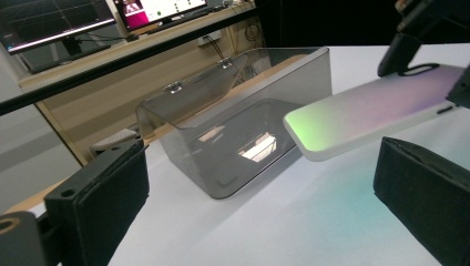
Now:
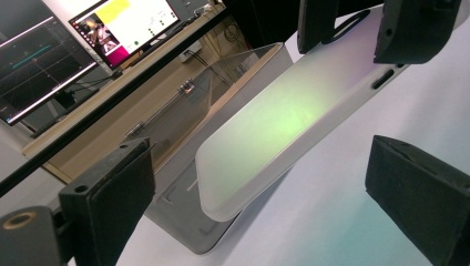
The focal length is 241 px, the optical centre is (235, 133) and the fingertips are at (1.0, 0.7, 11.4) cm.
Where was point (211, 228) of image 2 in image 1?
[228, 182]
